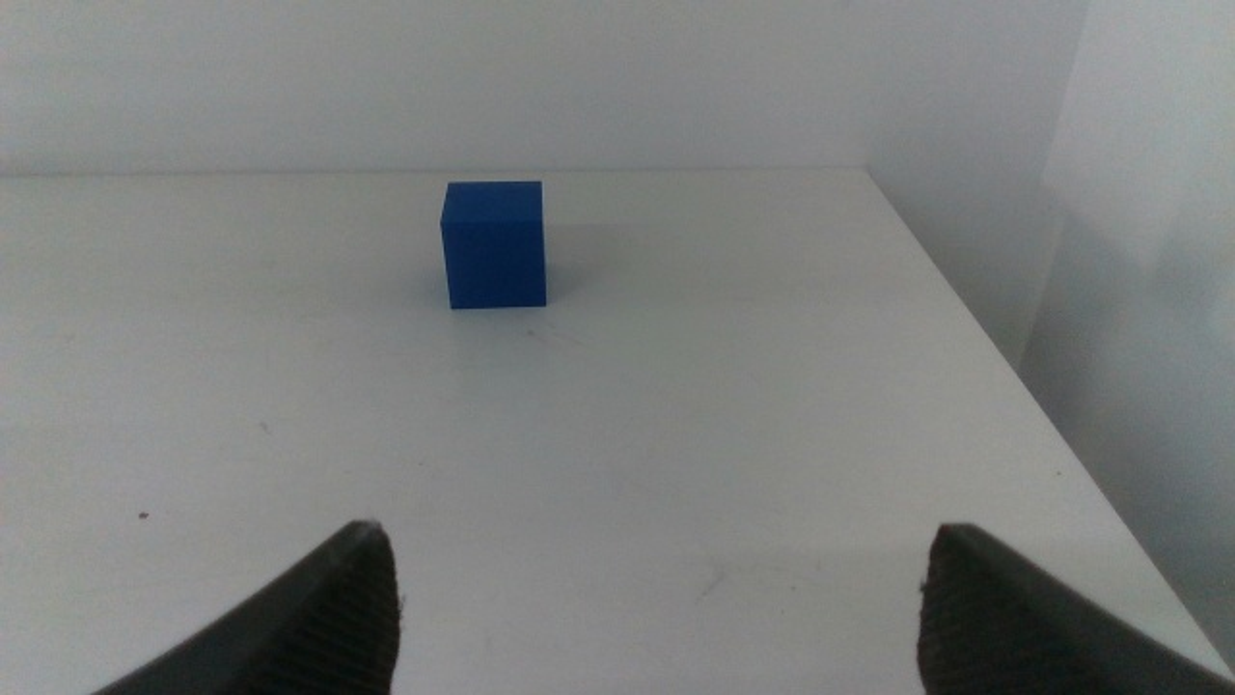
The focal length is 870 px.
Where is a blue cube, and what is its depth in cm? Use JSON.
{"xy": [494, 209], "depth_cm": 45.4}
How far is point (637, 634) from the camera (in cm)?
29.0
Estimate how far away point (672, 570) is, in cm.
31.4
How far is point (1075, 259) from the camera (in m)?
0.645
